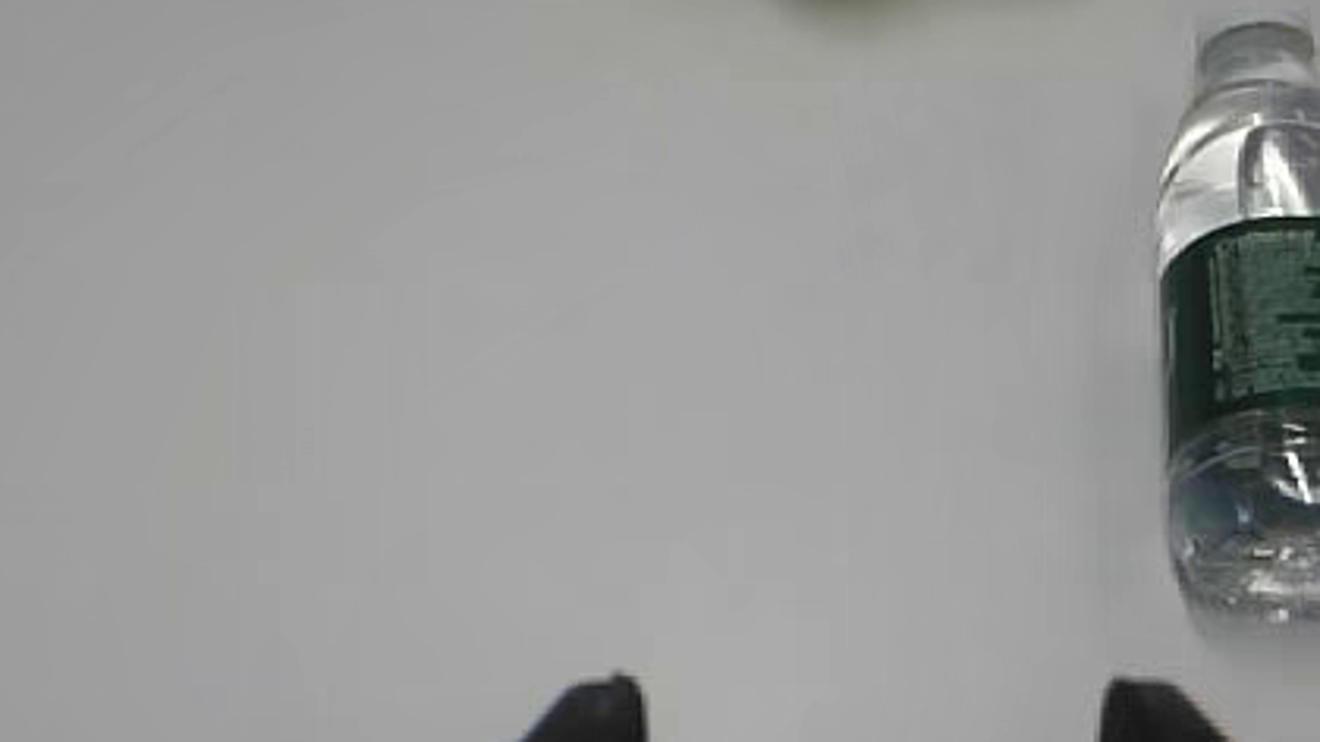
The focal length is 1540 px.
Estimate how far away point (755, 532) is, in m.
0.400
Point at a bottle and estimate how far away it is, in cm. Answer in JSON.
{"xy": [1302, 495], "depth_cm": 34.3}
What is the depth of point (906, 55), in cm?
48.5
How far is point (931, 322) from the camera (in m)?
0.431
